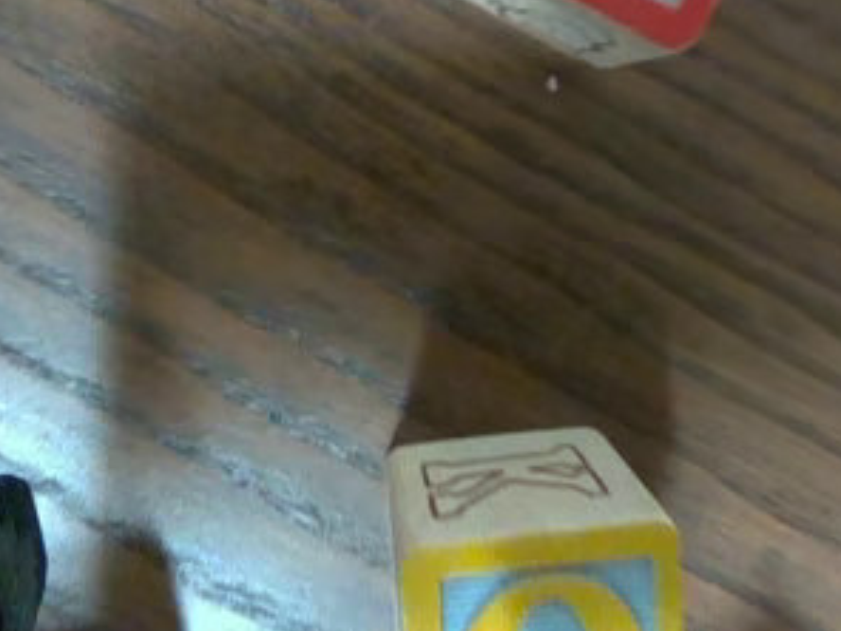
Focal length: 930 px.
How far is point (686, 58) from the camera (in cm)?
12.3
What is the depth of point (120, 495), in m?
0.12
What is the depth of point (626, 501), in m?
0.10
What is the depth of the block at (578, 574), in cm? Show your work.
True size ≈ 2.9 cm
Endpoints: (400, 587), (681, 568)
Apparent size = sqrt((681 - 400)^2 + (587 - 568)^2) = 282 px
Distance from the camera = focal length * true size / apparent size = 930 * 2.9 / 282 = 9.6 cm
